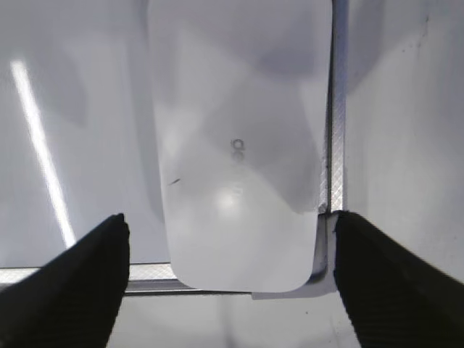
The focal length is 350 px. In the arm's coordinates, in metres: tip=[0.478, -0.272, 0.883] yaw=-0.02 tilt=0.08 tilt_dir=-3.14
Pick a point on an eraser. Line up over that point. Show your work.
Eraser: at (239, 145)
Spot straight below the gripper: (234, 195)
Error right in the picture ≈ 0.002 m
Error up in the picture ≈ 0.022 m
Picture right, in the arm's axes = (cos(yaw), sin(yaw)) = (cos(-0.02), sin(-0.02)) = (1.000, -0.020)
Picture up, in the arm's axes = (-sin(yaw), cos(yaw)) = (0.020, 1.000)
Move = error right × picture right + error up × picture up = 0.002 × (1.000, -0.020) + 0.022 × (0.020, 1.000) = (0.002, 0.022) m
Goal = tip + move = (0.478, -0.272) + (0.002, 0.022) = (0.480, -0.250) m
Length of the move = √(0.002² + 0.022²) = 0.022 m
Lined up already (within 0.02 m)? 0.022 ≥ 0.02, so no
